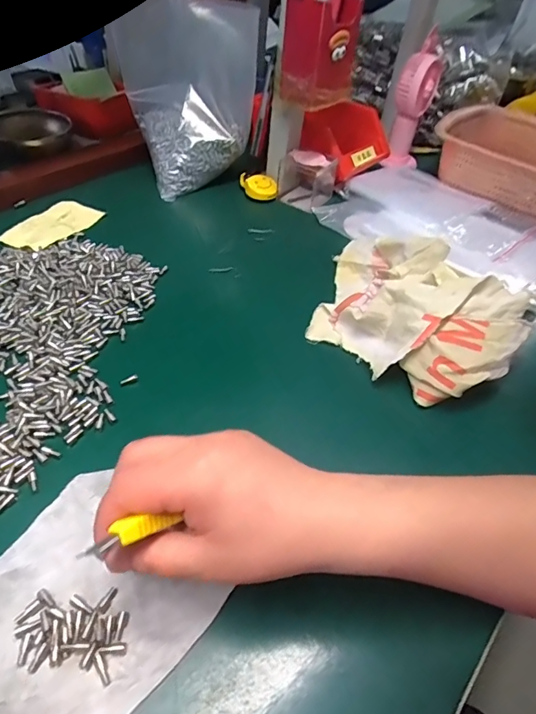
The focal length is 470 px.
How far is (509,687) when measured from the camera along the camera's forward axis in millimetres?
810

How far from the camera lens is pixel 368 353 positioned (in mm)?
413

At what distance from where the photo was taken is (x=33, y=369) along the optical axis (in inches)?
14.98

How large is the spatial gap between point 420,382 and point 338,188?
14.06 inches

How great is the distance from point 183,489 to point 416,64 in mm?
688

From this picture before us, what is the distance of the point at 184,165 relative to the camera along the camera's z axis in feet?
1.990

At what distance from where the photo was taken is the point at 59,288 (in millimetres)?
443

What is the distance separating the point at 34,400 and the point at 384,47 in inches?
32.61

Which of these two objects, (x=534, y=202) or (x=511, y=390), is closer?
(x=511, y=390)

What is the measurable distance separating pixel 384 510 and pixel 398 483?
0.021m

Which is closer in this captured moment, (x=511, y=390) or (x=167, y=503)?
(x=167, y=503)

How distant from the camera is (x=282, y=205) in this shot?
2.012ft

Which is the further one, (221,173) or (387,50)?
(387,50)

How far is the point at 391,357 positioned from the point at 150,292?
238mm

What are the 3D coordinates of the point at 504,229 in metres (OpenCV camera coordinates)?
(0.288, -0.155, 0.576)

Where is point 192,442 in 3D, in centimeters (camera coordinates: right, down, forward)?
(-3.8, 4.3, 24.0)

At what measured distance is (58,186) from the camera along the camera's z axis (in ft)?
2.172

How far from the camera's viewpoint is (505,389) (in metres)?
0.438

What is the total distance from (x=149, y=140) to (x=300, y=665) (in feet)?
2.008

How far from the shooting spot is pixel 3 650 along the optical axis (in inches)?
9.71

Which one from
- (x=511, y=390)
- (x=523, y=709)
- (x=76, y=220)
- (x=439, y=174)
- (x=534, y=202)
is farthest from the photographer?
(x=523, y=709)

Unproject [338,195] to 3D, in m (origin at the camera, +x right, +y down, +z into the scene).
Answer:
(0.095, -0.219, 0.643)

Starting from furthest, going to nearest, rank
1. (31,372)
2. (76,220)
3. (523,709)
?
(523,709) → (76,220) → (31,372)
